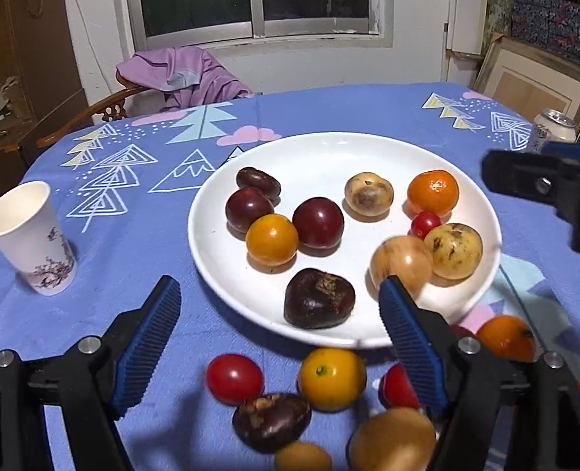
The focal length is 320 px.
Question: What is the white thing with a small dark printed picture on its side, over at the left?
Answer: It is a cup, probably a paper one.

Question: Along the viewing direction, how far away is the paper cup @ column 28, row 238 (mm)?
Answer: Roughly 185 mm.

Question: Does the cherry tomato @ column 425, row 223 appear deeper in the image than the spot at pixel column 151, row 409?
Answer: yes

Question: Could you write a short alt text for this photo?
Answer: A black gripper reaches toward small round produce in and around a white dish on a blue patterned tablecloth.

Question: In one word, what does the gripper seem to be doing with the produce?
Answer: Sorting

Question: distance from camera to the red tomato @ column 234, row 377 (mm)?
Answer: Close to 160 mm.

